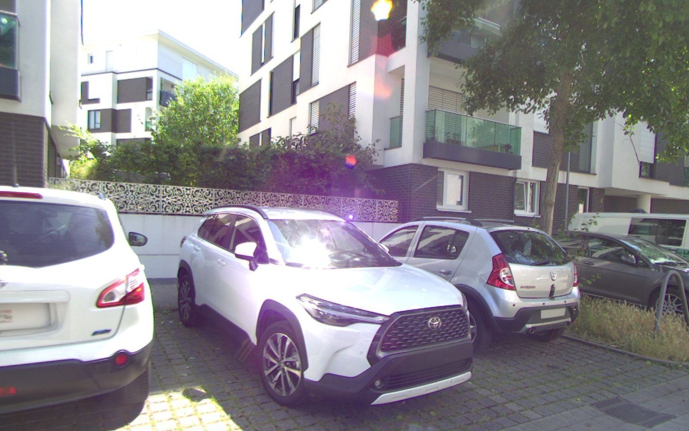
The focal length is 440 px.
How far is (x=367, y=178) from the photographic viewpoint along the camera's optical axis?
1454cm

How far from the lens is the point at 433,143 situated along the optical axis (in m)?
12.8

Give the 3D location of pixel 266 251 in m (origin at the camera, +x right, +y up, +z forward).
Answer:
(-0.74, -0.33, 4.09)

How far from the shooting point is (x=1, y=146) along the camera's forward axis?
7.84 metres

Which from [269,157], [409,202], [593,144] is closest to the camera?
[269,157]

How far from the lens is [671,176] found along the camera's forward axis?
21274 millimetres

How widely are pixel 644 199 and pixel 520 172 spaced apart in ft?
28.6

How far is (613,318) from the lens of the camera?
642 cm

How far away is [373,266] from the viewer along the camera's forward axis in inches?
163

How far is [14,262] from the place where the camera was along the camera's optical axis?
2.44 meters

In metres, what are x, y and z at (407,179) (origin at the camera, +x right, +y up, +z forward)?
(1.84, 1.02, 13.05)

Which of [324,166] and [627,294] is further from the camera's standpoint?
[324,166]

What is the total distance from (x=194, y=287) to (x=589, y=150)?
57.3 feet

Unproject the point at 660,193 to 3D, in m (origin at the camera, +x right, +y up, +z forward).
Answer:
(14.80, 0.98, 21.10)

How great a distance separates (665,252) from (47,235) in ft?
34.0

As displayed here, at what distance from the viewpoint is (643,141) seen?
19021 mm

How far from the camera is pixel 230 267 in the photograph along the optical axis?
14.5 feet

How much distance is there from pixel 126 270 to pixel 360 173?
32.6ft

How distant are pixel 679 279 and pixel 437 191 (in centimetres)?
738

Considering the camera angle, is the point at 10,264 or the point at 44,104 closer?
the point at 10,264

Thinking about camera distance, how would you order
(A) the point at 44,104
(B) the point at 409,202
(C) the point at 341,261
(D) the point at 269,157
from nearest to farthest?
(C) the point at 341,261
(A) the point at 44,104
(D) the point at 269,157
(B) the point at 409,202

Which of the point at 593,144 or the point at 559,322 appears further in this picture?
the point at 593,144

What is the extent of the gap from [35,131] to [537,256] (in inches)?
348
